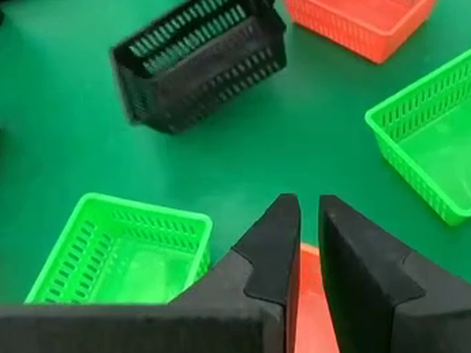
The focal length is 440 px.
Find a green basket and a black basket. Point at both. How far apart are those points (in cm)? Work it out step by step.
Green basket: pixel (130, 255), depth ~ 38.1 cm
Black basket: pixel (208, 49), depth ~ 42.8 cm
Gap in the image plane ~ 19.7 cm
Depth gap = 42.8 - 38.1 = 4.7 cm
Straight-line distance = sqrt(gap in the image plane**2 + depth gap**2) = sqrt(19.7**2 + 4.7**2) = 20.3 cm
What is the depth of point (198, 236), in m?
0.349
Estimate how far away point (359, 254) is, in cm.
7.3
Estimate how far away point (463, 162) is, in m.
0.387
